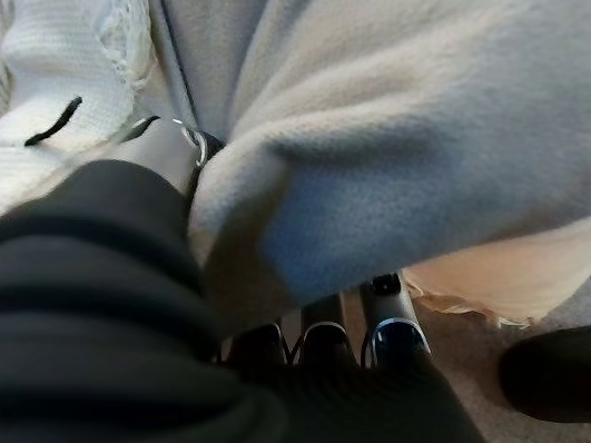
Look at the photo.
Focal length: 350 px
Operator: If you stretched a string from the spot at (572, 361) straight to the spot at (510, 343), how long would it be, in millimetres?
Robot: 44mm.
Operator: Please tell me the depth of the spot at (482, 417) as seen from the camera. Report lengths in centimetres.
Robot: 30.2cm.
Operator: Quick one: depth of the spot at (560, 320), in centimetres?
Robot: 27.8cm.
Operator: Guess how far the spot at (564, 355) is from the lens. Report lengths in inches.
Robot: 10.2in.
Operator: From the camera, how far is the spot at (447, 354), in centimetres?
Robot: 30.9cm.
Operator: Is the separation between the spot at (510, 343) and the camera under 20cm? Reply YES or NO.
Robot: NO.
